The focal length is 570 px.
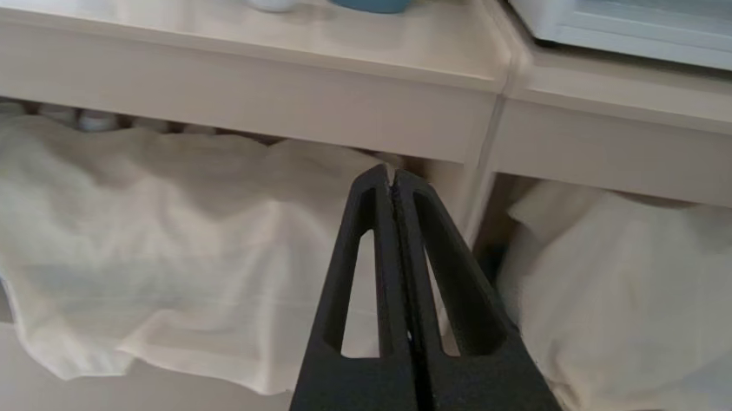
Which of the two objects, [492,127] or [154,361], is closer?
[492,127]

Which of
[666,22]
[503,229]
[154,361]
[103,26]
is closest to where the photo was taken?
[103,26]

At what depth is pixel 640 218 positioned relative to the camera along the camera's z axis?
2.633 feet

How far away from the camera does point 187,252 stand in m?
0.845

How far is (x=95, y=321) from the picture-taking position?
85.7 centimetres

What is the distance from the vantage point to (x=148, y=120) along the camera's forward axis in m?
0.973

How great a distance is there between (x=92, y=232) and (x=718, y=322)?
0.954 m

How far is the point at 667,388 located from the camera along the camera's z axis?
0.892 meters

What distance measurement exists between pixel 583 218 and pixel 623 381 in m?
0.278

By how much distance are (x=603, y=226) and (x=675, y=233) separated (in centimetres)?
10.4

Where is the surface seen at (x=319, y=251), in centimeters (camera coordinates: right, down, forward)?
(-6.9, 6.6, 83.3)

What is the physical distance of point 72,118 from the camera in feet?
3.148

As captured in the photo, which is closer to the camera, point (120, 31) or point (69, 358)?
point (120, 31)

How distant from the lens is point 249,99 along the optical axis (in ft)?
2.019

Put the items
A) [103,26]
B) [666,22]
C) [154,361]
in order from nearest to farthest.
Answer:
[103,26]
[666,22]
[154,361]

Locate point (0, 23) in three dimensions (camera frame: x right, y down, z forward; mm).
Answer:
(-383, -191, 574)

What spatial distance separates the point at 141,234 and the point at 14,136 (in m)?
0.280

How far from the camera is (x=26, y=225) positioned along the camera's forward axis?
0.843 metres

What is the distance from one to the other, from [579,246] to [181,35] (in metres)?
0.601

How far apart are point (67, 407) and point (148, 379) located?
0.188 metres

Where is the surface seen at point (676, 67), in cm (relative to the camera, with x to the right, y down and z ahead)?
(39.2, -17.5, 73.0)

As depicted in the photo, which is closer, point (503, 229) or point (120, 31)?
point (120, 31)

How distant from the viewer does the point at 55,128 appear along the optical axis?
36.48 inches
